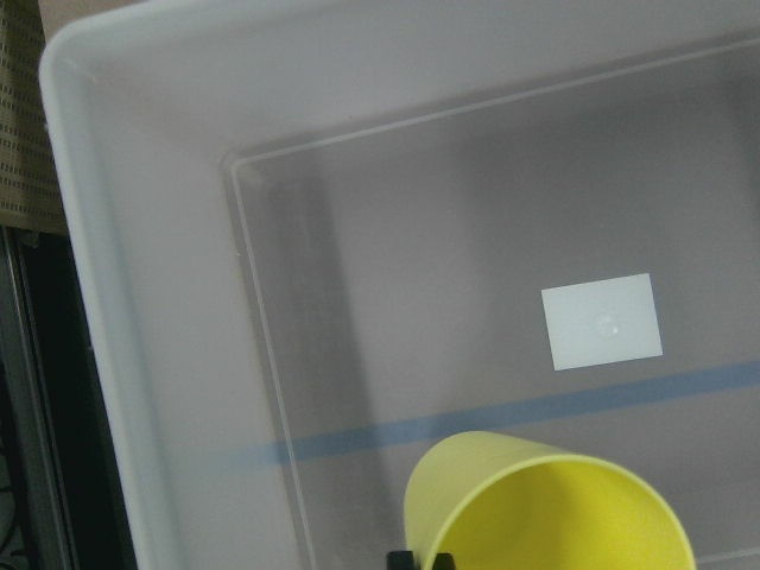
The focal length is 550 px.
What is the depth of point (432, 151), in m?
0.241
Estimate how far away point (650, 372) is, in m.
0.233
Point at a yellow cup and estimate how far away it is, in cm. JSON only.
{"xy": [544, 519], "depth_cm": 22.7}
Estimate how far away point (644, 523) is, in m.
0.200
